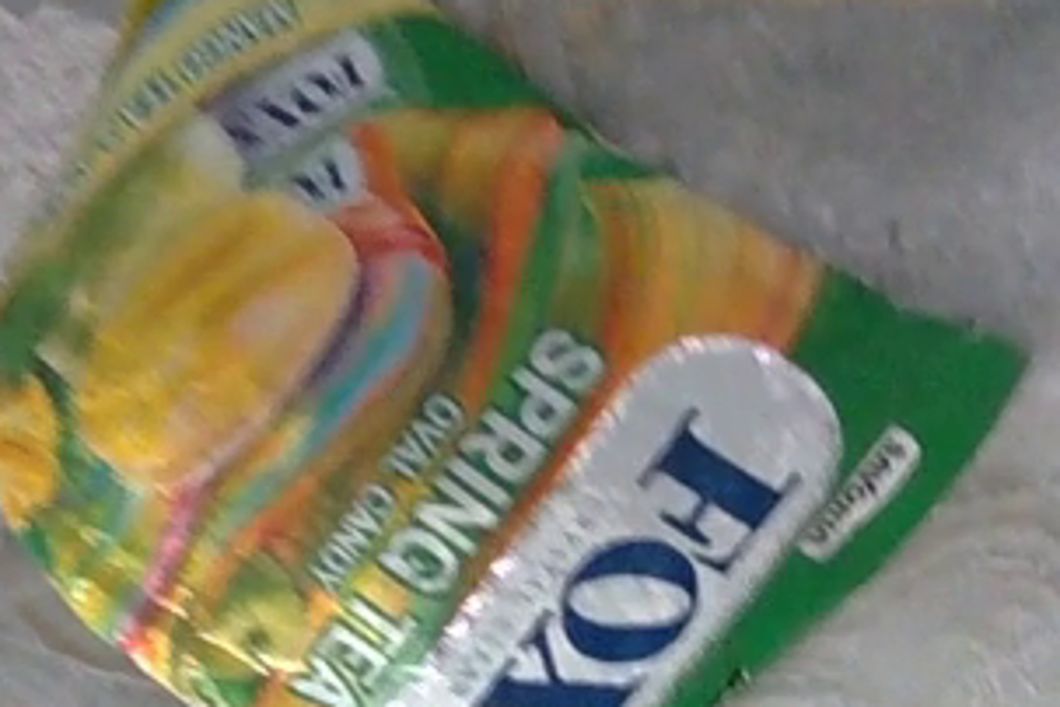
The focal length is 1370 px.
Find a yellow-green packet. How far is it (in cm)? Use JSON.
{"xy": [460, 530], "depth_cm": 19.9}
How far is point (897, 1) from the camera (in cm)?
21.2
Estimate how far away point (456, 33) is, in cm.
21.7
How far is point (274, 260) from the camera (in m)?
0.20
